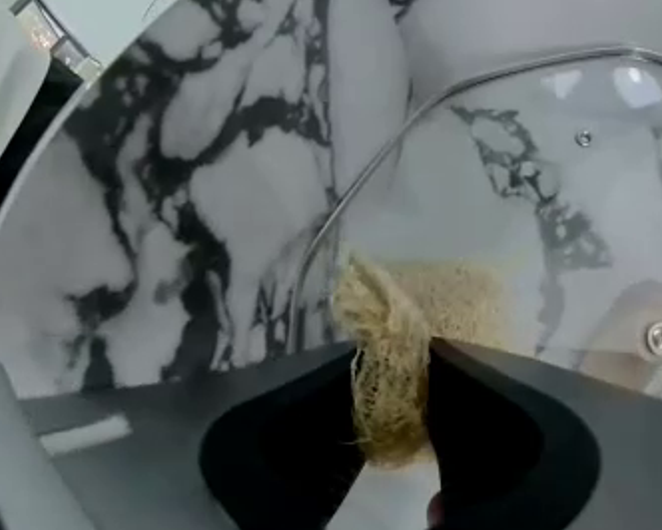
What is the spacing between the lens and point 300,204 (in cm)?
13.1

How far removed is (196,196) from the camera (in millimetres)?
91

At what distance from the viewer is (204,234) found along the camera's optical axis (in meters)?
0.097

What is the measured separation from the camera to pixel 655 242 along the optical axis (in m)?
0.113

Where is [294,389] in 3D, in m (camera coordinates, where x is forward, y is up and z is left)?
(0.080, -0.032, 0.010)

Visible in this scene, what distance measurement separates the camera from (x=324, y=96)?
0.124 metres

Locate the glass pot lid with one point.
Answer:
[633,200]

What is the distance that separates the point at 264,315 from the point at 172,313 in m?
0.042

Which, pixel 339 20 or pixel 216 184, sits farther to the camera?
pixel 339 20

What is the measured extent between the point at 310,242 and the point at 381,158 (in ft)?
0.268

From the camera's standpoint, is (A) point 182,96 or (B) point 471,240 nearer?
(A) point 182,96

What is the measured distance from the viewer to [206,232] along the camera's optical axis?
0.319ft

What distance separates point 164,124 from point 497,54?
0.619 feet

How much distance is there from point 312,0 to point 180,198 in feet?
0.311

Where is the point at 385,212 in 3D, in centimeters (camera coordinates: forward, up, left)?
(19.9, 3.5, -3.6)

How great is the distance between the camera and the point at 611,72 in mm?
110

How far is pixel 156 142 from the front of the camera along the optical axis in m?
0.075
